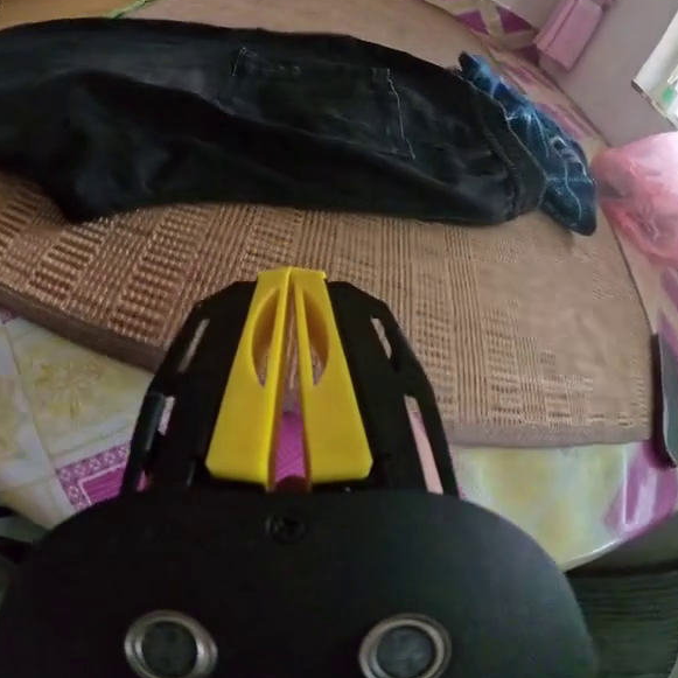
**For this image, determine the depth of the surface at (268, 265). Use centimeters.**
41.7 cm

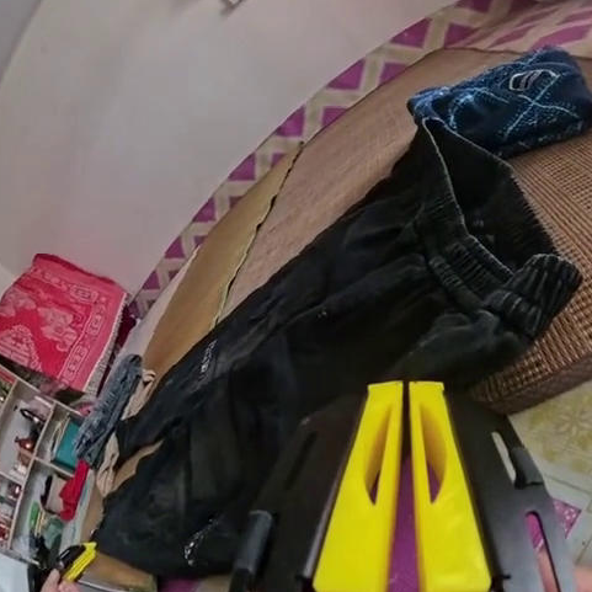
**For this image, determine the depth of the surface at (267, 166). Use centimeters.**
356.8 cm

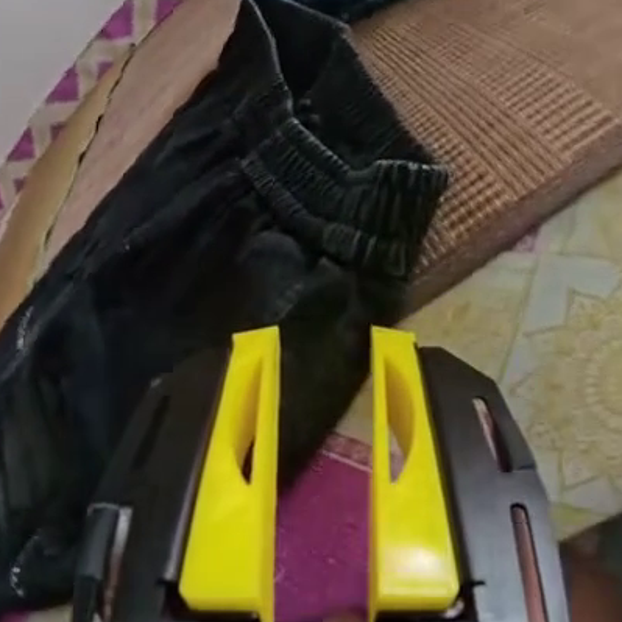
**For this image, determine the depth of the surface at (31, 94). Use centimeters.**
287.5 cm

